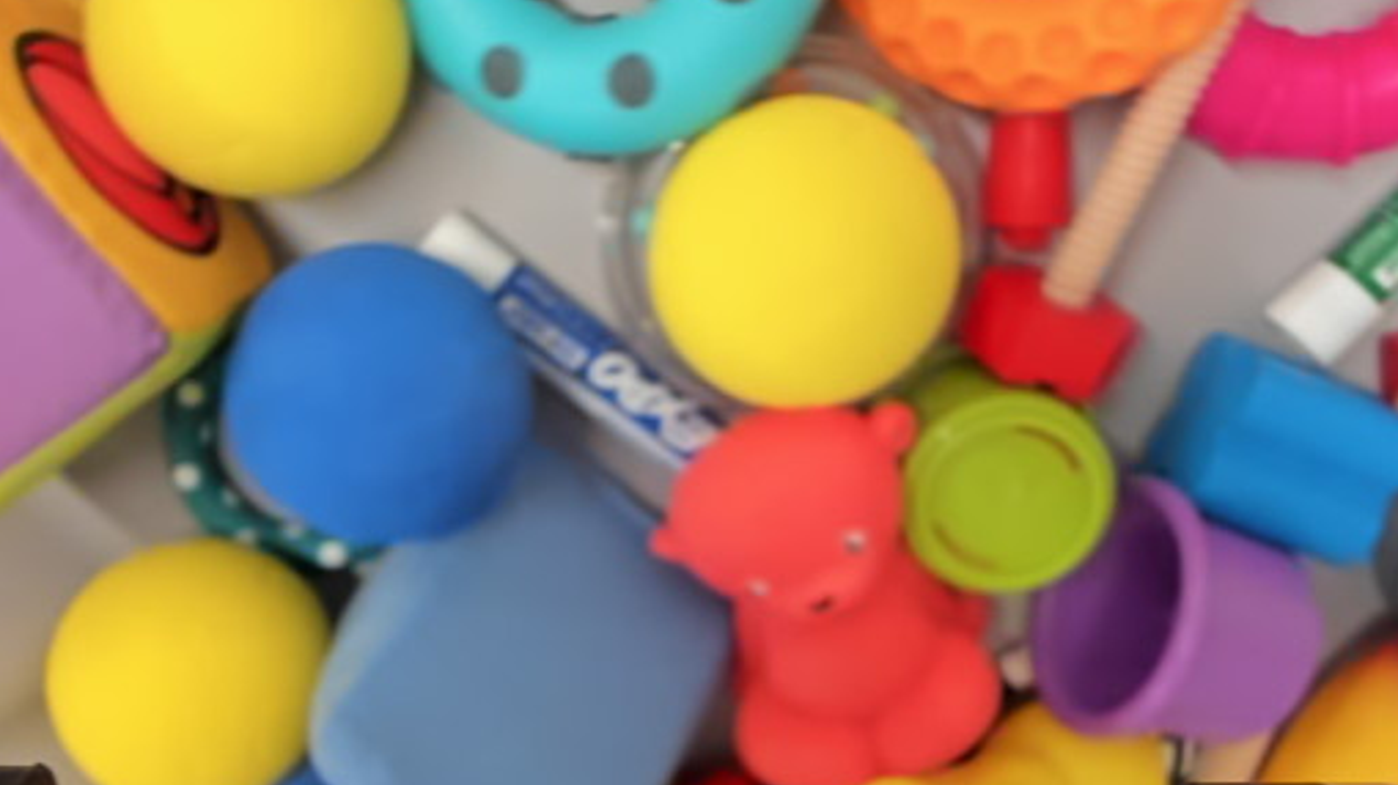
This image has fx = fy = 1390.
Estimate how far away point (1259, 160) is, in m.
0.309
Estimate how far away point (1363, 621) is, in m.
0.342
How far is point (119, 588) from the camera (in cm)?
30.2
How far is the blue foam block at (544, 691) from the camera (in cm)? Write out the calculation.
Actual size ≈ 7.8 cm
Opposite edges: (379, 565), (665, 784)
Apparent size = sqrt((665 - 379)^2 + (784 - 565)^2) = 360 px
Depth = focal length * actual size / apparent size = 1390 * 7.8 / 360 = 30.1 cm
